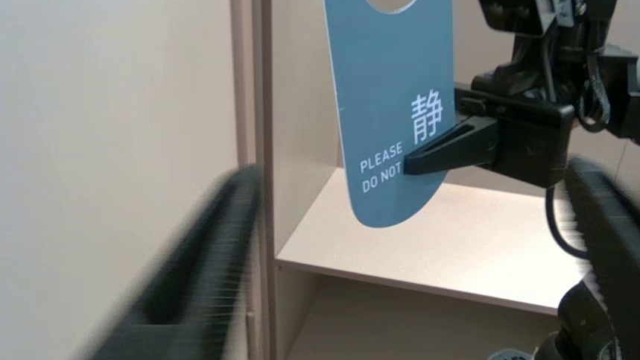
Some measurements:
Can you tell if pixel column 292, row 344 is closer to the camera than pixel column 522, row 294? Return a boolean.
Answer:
False
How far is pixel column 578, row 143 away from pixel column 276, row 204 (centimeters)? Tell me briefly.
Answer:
The distance from pixel column 578, row 143 to pixel column 276, row 204 is 69.2 cm.
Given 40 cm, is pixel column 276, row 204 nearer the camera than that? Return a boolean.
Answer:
False
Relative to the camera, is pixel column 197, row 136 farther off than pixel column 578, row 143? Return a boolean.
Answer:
False
